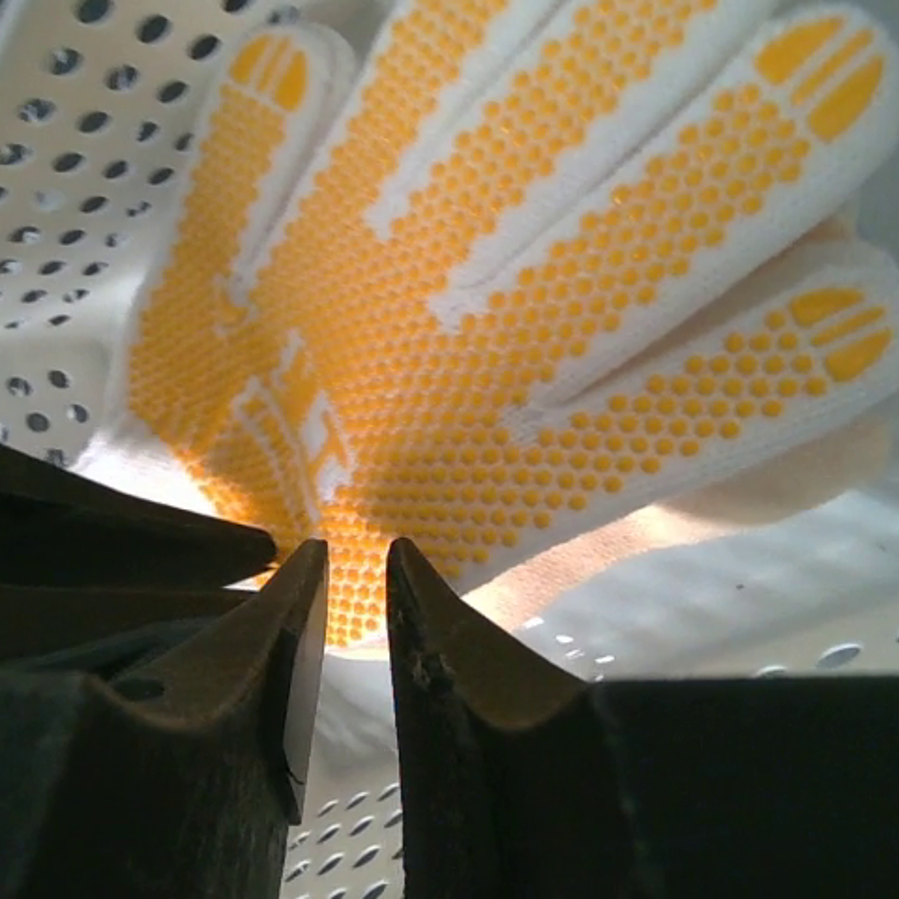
(1) Distance the end effector must still advance to draw even with the glove seen at (487, 298)? [mm]
Solution: The glove seen at (487, 298): 35 mm.
(2) Should the TCP slide left or right to align with the glove seen at (487, 298)?
Solution: The answer is right.
